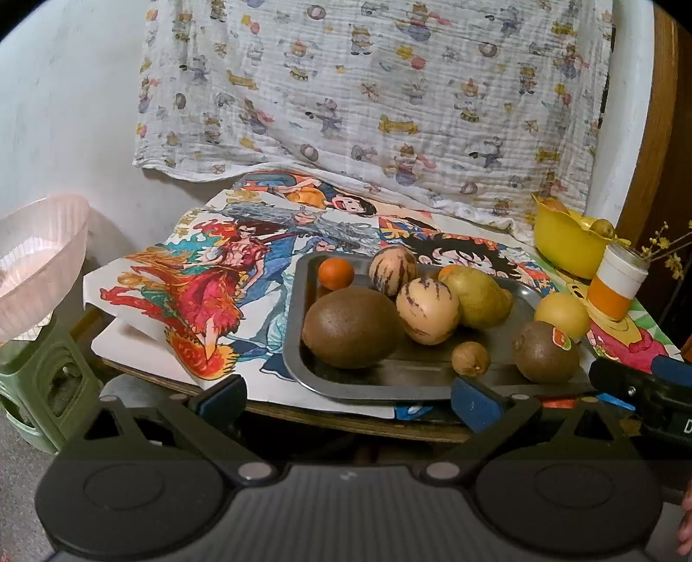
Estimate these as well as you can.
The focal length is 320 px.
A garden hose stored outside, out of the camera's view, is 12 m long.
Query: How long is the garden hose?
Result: 12 m
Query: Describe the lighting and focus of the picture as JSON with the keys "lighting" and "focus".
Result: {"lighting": "bright", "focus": "sharp"}
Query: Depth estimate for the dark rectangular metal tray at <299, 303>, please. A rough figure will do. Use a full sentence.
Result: The camera sees the dark rectangular metal tray at <299, 303> at a depth of 25 cm.
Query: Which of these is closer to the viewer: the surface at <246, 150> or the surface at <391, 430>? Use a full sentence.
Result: Between the surface at <246, 150> and the surface at <391, 430>, the one that comes first in depth is the surface at <391, 430>.
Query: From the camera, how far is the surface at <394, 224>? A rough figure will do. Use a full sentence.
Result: In this image, the depth of the surface at <394, 224> is roughly 49 cm.
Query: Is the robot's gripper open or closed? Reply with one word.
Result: Open
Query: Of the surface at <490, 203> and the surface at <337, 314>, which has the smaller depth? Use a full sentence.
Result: Looking at the surface at <490, 203> and the surface at <337, 314>, what sits nearer the lens is the surface at <337, 314>.
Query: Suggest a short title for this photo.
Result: Fruit on a poster-covered table
